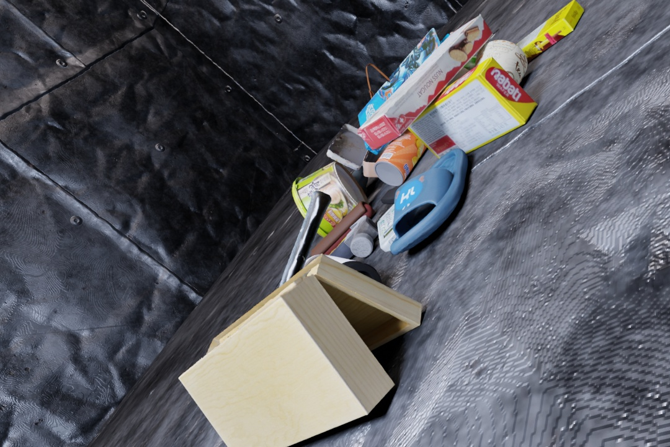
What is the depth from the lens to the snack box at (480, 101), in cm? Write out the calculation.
Opposite edges: (434, 153), (512, 77)
Real span across the line of sight: about 15.5 cm
Apparent span = sqrt((512 - 434)^2 + (153 - 77)^2) = 109 px
Focal length: about 570 px
Distance from the camera = focal length * real span / apparent span = 570 * 15.5 / 109 = 81.1 cm
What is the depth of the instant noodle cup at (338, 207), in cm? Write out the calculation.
Opposite edges: (302, 216), (351, 174)
Real span across the line of sight: about 12.7 cm
Apparent span = sqrt((351 - 302)^2 + (216 - 174)^2) = 65 px
Distance from the camera = focal length * real span / apparent span = 570 * 12.7 / 65 = 111.4 cm
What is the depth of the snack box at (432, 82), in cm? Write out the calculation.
Opposite edges: (485, 22), (367, 144)
Real span across the line of sight: about 24.9 cm
Apparent span = sqrt((485 - 367)^2 + (144 - 22)^2) = 170 px
Distance from the camera = focal length * real span / apparent span = 570 * 24.9 / 170 = 83.5 cm
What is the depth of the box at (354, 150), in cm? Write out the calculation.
Opposite edges: (326, 151), (377, 176)
Real span across the line of sight: about 12.0 cm
Apparent span = sqrt((377 - 326)^2 + (176 - 151)^2) = 57 px
Distance from the camera = focal length * real span / apparent span = 570 * 12.0 / 57 = 120.0 cm
